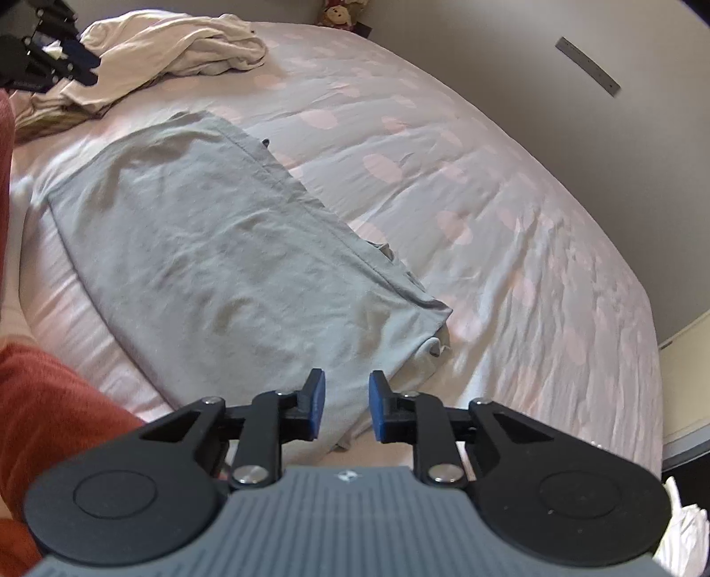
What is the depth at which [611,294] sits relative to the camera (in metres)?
0.698

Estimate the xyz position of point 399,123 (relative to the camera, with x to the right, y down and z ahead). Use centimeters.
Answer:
(10.9, -37.7, 64.1)

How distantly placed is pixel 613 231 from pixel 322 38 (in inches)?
72.96

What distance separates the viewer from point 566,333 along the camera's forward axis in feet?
1.599

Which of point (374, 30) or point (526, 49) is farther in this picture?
point (374, 30)

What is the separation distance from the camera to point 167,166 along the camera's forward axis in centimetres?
34.0

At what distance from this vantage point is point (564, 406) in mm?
397

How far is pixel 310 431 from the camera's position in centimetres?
9.3

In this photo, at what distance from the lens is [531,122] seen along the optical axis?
151.8 cm

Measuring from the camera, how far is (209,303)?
11.23 inches

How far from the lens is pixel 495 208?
0.606m

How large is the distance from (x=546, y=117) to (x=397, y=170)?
1.618 m

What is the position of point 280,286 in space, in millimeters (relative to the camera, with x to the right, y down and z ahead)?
(-67, -12, 321)

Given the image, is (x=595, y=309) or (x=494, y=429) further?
(x=595, y=309)

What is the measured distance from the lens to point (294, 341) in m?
0.297

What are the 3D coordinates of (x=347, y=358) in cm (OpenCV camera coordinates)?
(-0.2, 5.5, 30.4)

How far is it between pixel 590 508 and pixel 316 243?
352 mm

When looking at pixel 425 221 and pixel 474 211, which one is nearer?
pixel 425 221

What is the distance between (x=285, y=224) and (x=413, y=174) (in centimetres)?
28.8

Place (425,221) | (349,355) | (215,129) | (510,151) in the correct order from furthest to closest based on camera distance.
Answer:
(510,151), (425,221), (215,129), (349,355)

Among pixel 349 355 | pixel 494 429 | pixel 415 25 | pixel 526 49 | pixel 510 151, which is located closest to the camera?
pixel 494 429

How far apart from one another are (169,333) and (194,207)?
15.0cm

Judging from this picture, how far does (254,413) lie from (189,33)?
27.17 inches
